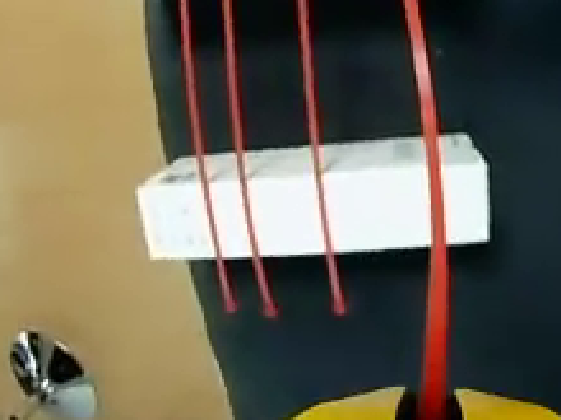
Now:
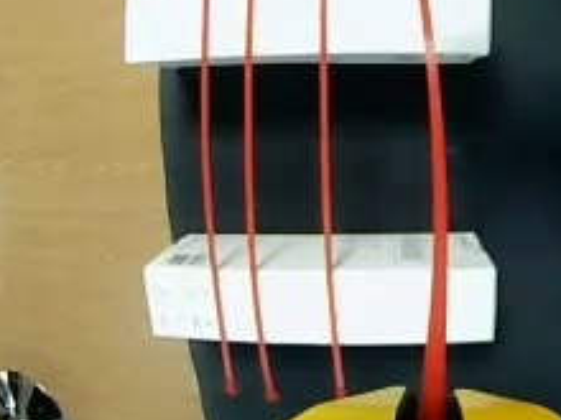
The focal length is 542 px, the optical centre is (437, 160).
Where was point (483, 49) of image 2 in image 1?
out of view
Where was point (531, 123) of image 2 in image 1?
[518, 20]
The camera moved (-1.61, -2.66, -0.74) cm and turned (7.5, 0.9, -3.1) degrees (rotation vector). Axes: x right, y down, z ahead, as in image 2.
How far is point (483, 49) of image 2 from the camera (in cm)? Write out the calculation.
Same point in image 1: out of view, so can't triangulate
Depth by eye: about 38.3 cm
